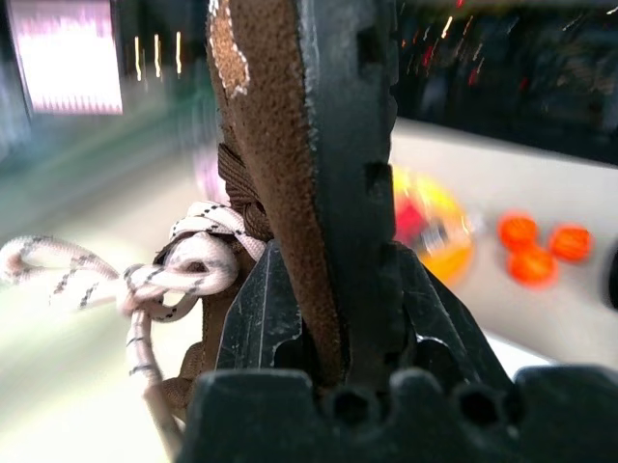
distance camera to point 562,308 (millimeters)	371
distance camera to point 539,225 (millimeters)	447
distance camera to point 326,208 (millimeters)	65
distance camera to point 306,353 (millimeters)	65
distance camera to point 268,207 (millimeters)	68
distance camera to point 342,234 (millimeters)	65
